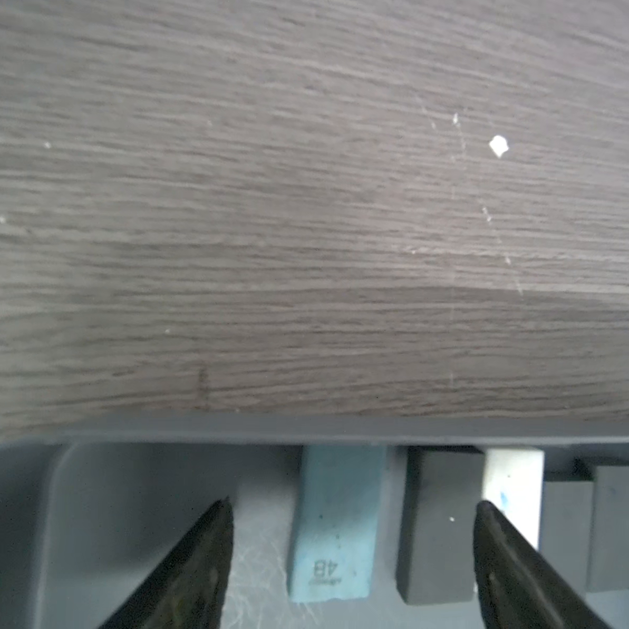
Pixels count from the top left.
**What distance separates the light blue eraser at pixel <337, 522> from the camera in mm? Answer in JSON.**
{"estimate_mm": 108}

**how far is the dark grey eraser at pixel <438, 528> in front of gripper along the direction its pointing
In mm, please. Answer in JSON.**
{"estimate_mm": 14}

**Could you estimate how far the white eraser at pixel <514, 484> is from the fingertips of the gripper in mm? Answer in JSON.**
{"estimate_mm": 59}

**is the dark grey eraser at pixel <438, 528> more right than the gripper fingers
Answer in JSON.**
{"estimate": true}

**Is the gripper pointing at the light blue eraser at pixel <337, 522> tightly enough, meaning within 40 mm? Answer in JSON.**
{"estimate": true}

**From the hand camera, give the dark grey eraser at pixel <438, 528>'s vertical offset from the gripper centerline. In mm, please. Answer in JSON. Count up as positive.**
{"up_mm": -24}

